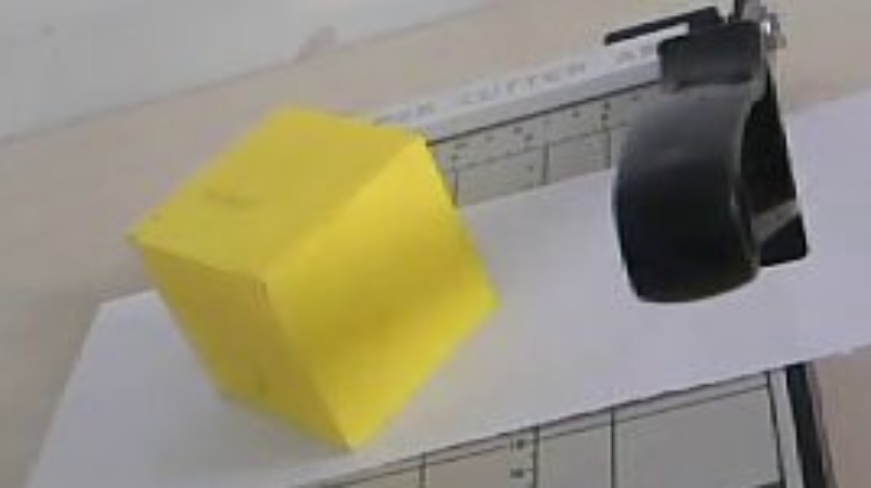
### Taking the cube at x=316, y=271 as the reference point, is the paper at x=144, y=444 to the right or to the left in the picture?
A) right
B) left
B

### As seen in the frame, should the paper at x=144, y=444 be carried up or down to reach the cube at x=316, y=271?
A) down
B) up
B

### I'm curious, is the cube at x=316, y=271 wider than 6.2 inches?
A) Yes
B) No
B

